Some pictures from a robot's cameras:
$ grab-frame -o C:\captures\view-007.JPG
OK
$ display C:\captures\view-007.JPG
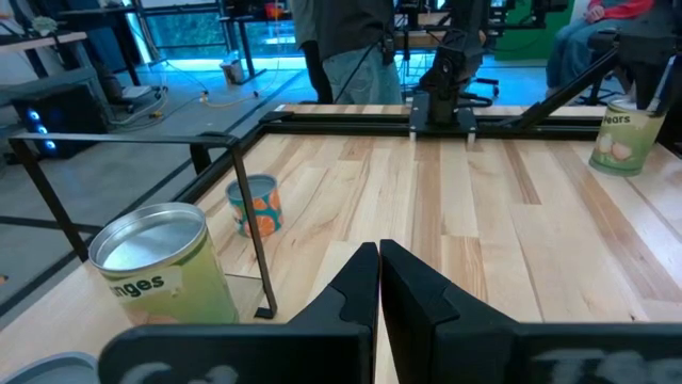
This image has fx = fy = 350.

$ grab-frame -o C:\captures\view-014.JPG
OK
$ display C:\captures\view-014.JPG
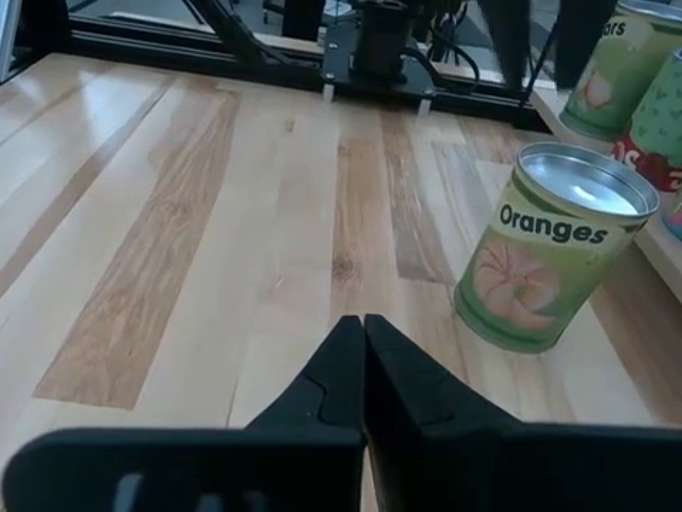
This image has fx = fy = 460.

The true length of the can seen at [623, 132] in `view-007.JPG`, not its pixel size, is 9.3 centimetres.
